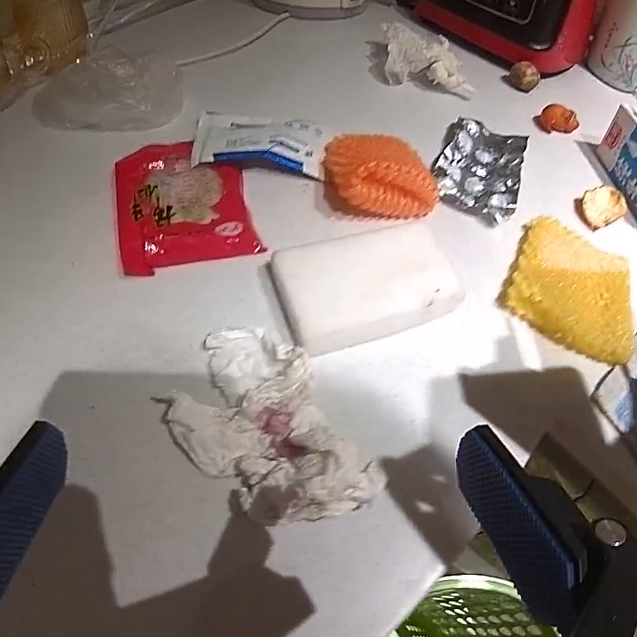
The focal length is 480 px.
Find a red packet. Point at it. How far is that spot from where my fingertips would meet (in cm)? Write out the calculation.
Where the fingertips would meet: at (258, 427), depth ≈ 13.1 cm
Red packet: at (180, 215), depth ≈ 30.4 cm
Forward = object depth - fingertip depth = 30.4 - 13.1 = 17.3 cm
Right of the fingertips ≈ -5.1 cm
Down from the fingertips ≈ -9.1 cm
Total distance = sqrt(forward^2 + right^2 + down^2) = sqrt(17.3^2 + (-5.1)^2 + (-9.1)^2) = 20.2 cm
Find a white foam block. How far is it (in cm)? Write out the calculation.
Pixel: (374, 285)
Opposite edges: (354, 234), (383, 336)
Size in the image = sqrt((383 - 354)^2 + (336 - 234)^2) = 106 px
Physical size ≈ 6.1 cm
Distance from the camera = focal length * physical size / size in the image = 480 * 6.1 / 106 = 27.6 cm
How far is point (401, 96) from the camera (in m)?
0.398
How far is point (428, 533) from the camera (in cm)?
20.1
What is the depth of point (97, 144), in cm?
36.2
